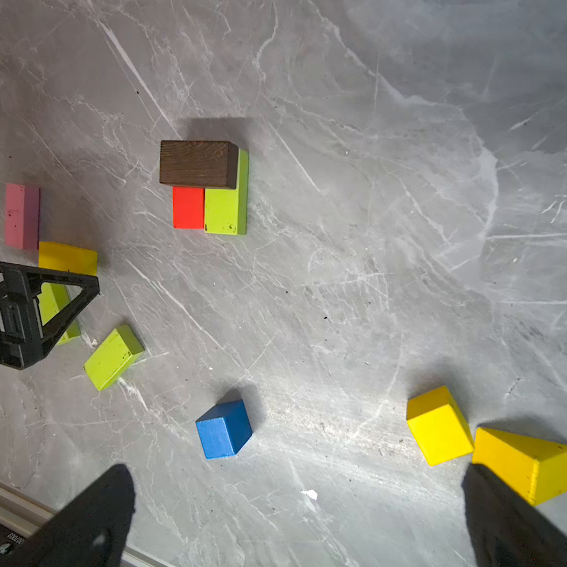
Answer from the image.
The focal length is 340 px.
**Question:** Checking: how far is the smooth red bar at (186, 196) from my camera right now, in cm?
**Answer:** 27 cm.

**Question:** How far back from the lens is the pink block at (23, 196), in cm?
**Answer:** Approximately 33 cm.

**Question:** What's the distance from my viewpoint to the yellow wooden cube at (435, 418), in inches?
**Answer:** Around 8 in.

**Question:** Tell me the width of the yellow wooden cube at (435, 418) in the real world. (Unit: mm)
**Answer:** Just about 32 mm.

